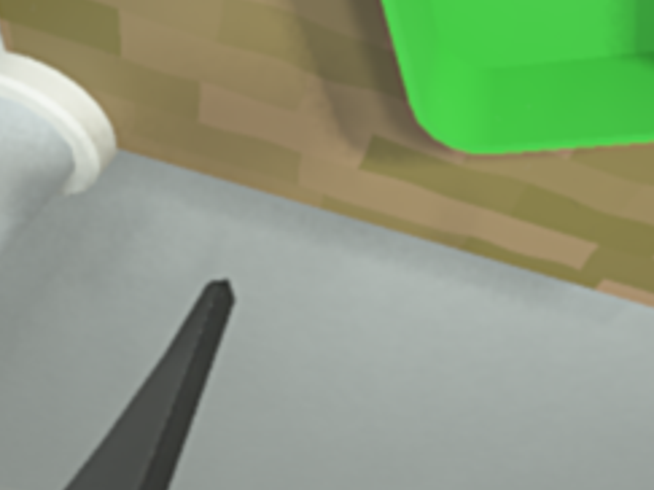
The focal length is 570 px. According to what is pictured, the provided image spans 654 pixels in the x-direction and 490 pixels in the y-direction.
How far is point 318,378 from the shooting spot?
7.437 ft

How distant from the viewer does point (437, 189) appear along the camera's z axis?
32.8 centimetres

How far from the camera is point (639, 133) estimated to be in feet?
0.639

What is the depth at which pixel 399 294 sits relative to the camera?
1.741m

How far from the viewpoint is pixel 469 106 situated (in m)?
0.234

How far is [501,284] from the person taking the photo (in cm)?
158.9
